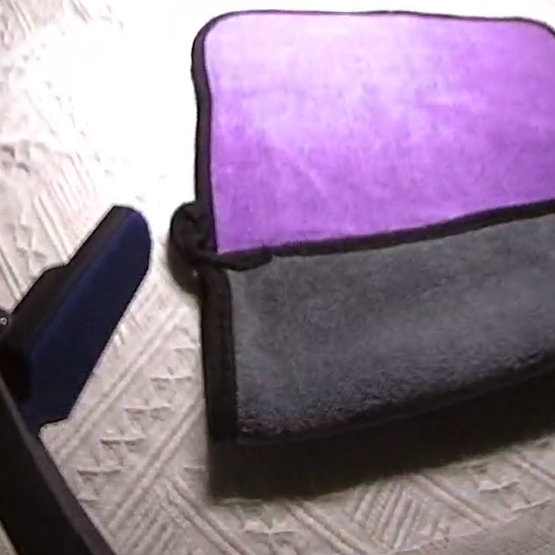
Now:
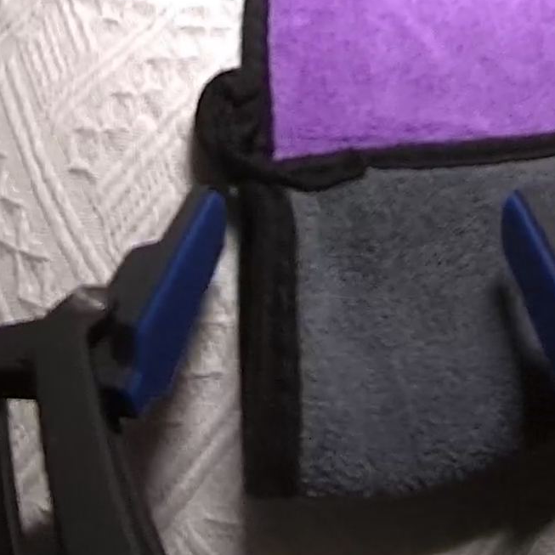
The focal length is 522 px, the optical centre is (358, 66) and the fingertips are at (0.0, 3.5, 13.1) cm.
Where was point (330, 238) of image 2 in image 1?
[251, 295]
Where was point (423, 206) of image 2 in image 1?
[308, 276]
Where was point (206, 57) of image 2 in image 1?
[174, 194]
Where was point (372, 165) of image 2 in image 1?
[276, 254]
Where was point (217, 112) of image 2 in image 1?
[182, 227]
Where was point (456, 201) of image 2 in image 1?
[329, 273]
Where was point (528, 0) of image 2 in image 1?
[387, 143]
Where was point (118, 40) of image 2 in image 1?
[115, 183]
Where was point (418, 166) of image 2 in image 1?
[304, 254]
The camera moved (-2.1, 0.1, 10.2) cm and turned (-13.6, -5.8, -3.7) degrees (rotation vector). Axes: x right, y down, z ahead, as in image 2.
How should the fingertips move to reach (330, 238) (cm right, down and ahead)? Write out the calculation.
Match in image 1: (251, 295)
Lens distortion: too large to triangulate
Estimated depth ~ 12.7 cm
Right of the camera ~ -0.7 cm
Down from the camera ~ 4.4 cm
From the fingertips = (right, down, depth) - fingertips = (-0.7, 4.4, 12.7) - (0.0, 3.5, 13.1) = (-0.7, 0.9, -0.4) cm
Between the fingers? yes
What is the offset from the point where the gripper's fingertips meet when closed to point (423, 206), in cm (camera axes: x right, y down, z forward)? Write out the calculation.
Match in image 1: (308, 276)
Lens distortion: too large to triangulate
Estimated depth ~ 13.6 cm
Right of the camera = (x - centre x) * depth / focal length = (423 - 358) * 13.6 / 522 = 1.7 cm
Down from the camera = (y - centre y) * depth / focal length = (206 - 66) * 13.6 / 522 = 3.6 cm
From the fingertips = (right, down, depth) - fingertips = (1.7, 3.6, 13.6) - (0.0, 3.5, 13.1) = (1.7, 0.1, 0.5) cm
Between the fingers? yes
